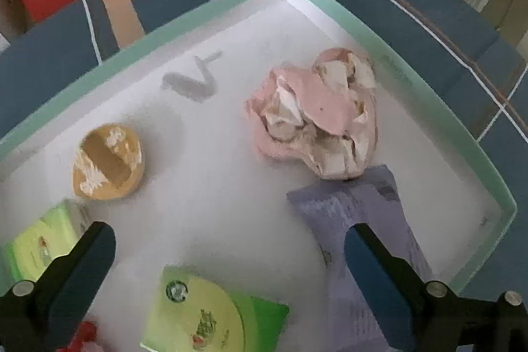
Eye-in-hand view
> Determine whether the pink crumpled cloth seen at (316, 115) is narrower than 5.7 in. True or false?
true
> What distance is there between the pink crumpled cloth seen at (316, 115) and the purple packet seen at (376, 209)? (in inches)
2.2
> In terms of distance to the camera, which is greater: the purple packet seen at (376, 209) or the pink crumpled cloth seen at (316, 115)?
pink crumpled cloth
